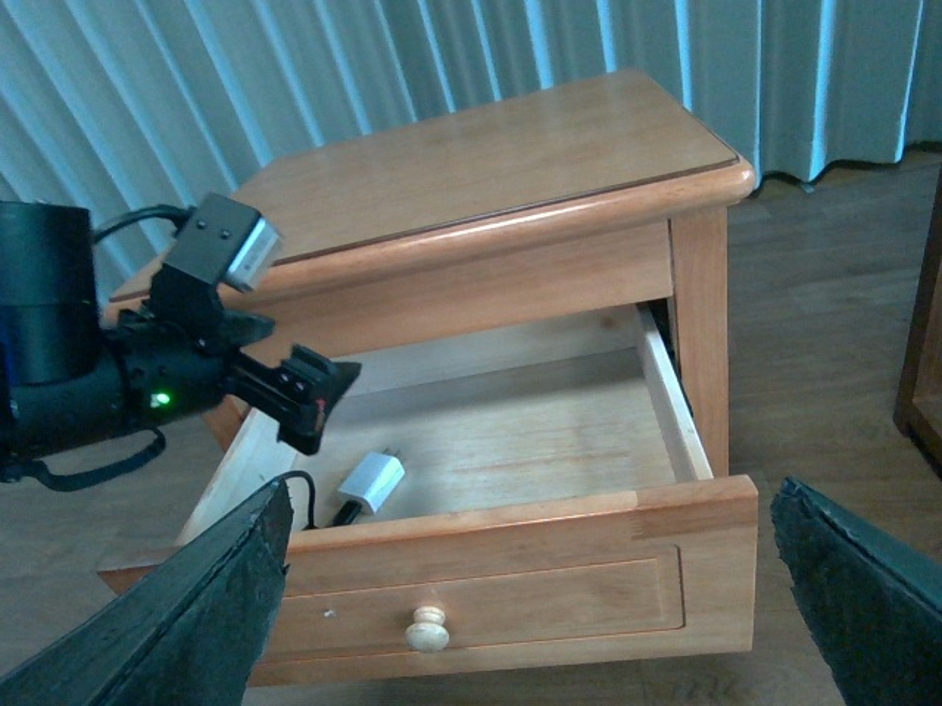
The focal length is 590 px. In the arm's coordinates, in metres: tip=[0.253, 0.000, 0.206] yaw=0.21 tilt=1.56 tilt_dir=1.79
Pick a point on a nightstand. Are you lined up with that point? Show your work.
Nightstand: pixel (486, 162)
Spot straight below the gripper: below the picture
Error right in the picture ≈ -0.009 m
Error up in the picture ≈ 0.436 m
Picture right, in the arm's axes = (cos(yaw), sin(yaw)) = (cos(0.21), sin(0.21)) = (0.978, 0.208)
Picture up, in the arm's axes = (-sin(yaw), cos(yaw)) = (-0.208, 0.978)
Move = error right · picture right + error up · picture up = -0.009 · (0.978, 0.208) + 0.436 · (-0.208, 0.978) = (-0.099, 0.425) m
Target = tip + move = (0.253, 0.000) + (-0.099, 0.425) = (0.154, 0.425) m
Length of the move = √((-0.099)² + 0.425²) = 0.436 m
Lined up (within 0.02 m)? 0.436 ≥ 0.02, so no
